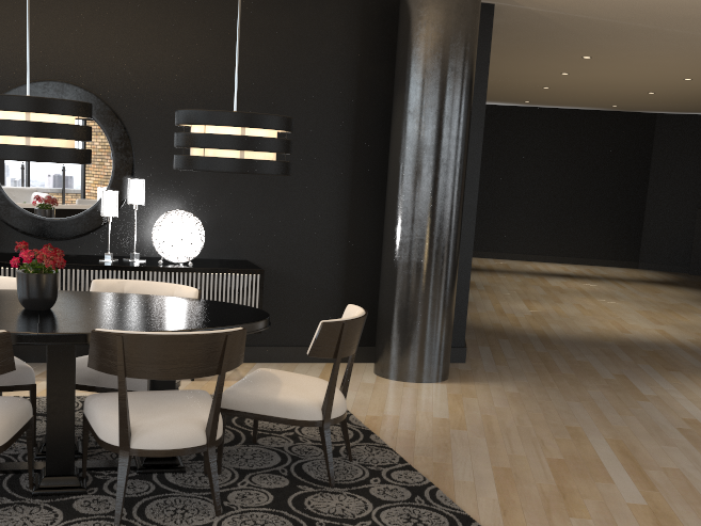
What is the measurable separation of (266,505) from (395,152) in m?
3.28

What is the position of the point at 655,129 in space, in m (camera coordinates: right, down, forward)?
(5.33, -2.31, 16.94)

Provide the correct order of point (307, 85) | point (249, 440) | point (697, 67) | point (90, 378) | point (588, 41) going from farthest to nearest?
point (697, 67) → point (588, 41) → point (307, 85) → point (249, 440) → point (90, 378)

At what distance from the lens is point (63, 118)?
3.99 m

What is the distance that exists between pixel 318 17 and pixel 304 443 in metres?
3.30

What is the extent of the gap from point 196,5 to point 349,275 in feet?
7.21

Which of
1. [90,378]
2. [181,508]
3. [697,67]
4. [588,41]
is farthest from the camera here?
[697,67]

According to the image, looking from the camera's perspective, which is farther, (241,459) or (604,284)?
(604,284)

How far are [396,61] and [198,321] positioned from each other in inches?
126

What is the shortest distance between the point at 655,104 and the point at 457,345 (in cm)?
918

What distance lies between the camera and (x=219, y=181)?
6.76 m

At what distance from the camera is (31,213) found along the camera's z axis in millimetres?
6375

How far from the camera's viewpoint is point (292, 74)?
6.84 m

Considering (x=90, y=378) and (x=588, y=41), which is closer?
(x=90, y=378)

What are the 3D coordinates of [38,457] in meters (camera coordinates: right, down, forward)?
(-1.48, 0.92, 4.37)

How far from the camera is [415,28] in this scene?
6.48 meters

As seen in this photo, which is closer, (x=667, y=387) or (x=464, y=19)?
(x=464, y=19)

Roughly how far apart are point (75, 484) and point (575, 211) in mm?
14311

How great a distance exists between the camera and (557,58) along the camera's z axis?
403 inches

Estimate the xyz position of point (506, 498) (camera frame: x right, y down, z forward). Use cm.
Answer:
(73, 110, 434)

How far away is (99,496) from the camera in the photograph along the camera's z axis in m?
3.95

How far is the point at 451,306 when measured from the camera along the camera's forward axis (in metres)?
6.74

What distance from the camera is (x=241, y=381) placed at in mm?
4454
